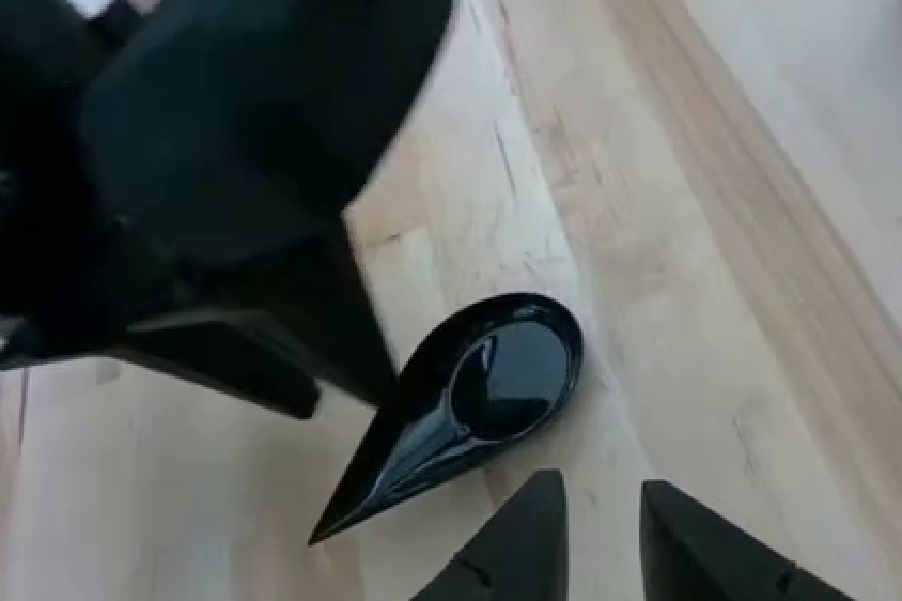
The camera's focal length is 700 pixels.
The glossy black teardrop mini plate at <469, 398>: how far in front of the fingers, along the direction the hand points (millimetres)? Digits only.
94

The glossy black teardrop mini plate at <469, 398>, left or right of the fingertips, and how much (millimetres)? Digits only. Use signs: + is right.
-32

